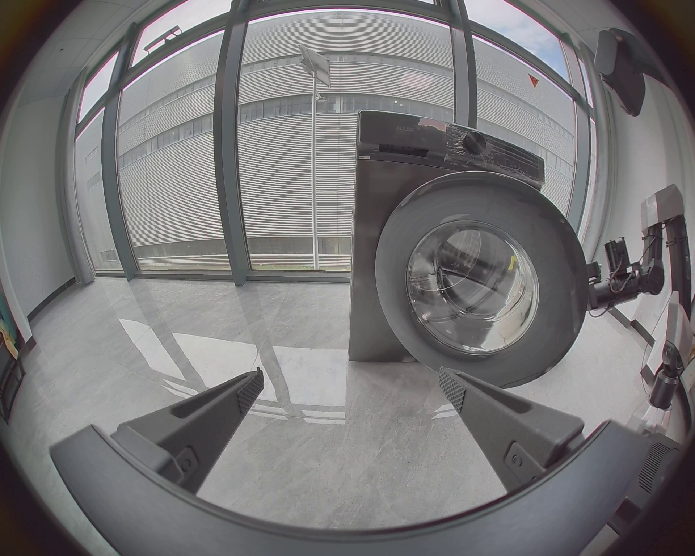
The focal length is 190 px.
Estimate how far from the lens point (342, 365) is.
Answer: 719 mm.
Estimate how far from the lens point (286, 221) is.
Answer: 1206 mm.
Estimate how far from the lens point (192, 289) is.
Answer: 1175 mm.
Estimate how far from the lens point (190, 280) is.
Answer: 1299 mm.
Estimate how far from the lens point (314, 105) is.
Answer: 858 mm.
